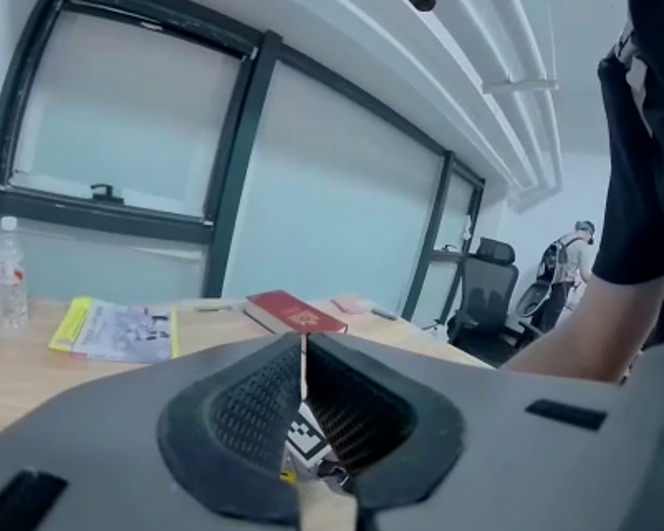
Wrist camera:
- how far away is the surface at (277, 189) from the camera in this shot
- 45.4in
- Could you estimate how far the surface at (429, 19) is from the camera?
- 29.6in
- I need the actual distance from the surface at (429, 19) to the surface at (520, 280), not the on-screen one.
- 143.1in
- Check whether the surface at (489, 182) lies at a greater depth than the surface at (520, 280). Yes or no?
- No
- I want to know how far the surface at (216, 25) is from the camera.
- 24.6in
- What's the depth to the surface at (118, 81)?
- 21.6in
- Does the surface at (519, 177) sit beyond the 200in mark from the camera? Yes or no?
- No
